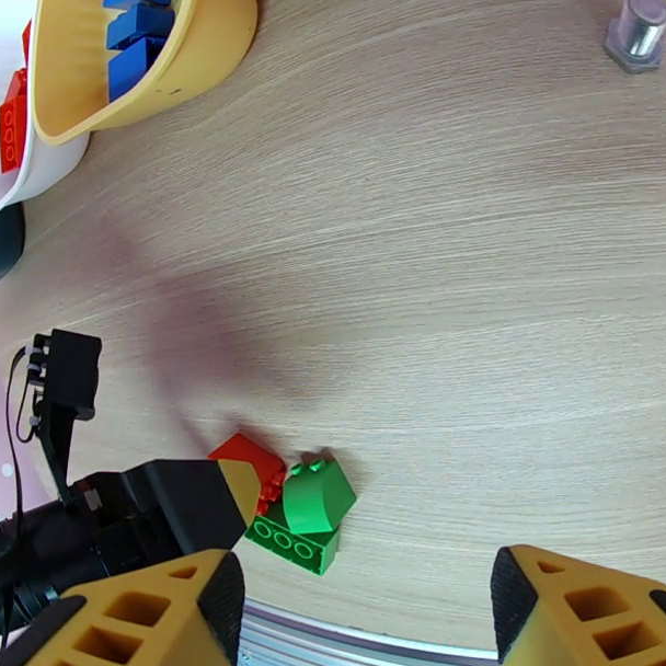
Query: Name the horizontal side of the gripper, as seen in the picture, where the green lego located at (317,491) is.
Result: left
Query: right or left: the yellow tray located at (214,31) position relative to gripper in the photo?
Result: left
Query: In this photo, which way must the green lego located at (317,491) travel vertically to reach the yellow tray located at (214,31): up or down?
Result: up
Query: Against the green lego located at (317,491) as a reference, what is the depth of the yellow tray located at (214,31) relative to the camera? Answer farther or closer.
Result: closer
